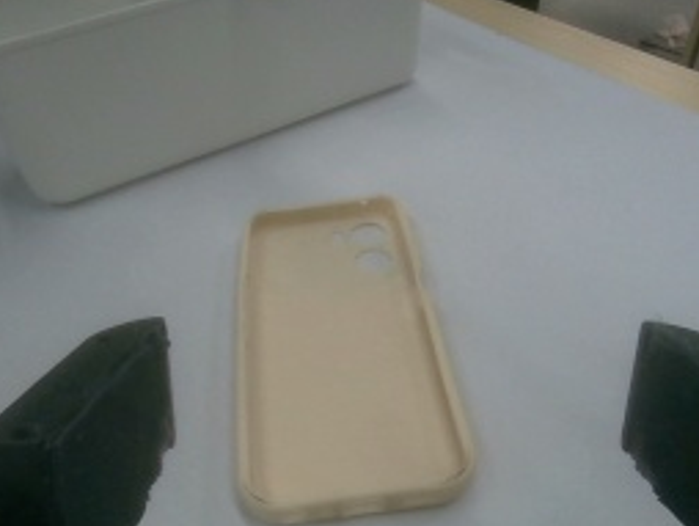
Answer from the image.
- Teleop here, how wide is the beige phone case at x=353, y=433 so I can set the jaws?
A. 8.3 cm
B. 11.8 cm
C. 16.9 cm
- A
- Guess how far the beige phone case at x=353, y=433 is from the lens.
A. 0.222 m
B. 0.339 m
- A
